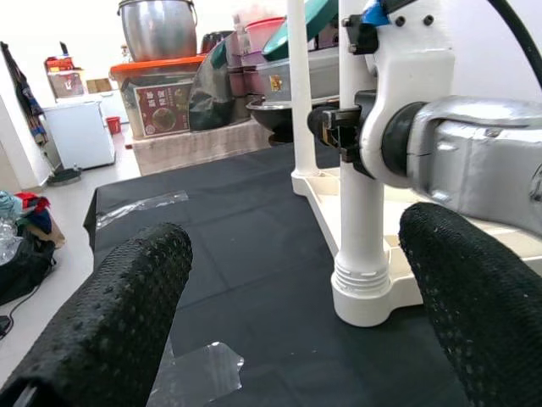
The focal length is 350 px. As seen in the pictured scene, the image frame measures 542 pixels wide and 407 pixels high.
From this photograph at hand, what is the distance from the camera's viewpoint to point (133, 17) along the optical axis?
1.167 meters

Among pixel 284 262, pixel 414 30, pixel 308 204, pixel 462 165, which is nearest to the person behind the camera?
pixel 462 165

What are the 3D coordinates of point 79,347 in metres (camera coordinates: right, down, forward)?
(-0.033, 0.025, 0.057)

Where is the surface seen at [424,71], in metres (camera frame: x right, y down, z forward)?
(0.087, -0.075, 0.201)

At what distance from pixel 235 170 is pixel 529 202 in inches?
26.60

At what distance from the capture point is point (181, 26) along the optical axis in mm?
1229

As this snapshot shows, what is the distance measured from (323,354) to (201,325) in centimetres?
12.2

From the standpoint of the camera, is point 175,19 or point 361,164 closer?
point 361,164

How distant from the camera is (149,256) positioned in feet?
0.256

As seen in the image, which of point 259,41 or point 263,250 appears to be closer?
point 263,250

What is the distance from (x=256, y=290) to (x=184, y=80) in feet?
3.540

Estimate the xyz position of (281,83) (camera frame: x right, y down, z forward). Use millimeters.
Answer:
(20, -382, 1129)

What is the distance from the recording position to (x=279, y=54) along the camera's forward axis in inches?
42.91

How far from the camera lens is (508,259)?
2.68 inches

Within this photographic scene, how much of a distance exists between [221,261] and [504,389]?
0.394m

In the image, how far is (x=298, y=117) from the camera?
1.817 feet

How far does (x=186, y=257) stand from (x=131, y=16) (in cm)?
132.8

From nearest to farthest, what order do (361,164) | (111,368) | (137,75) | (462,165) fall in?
(111,368) < (462,165) < (361,164) < (137,75)

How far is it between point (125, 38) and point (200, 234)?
1.047m

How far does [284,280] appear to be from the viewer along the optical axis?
1.283 ft

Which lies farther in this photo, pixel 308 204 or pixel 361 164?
pixel 308 204

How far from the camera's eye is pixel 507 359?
6.1 cm

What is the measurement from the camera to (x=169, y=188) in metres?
0.713
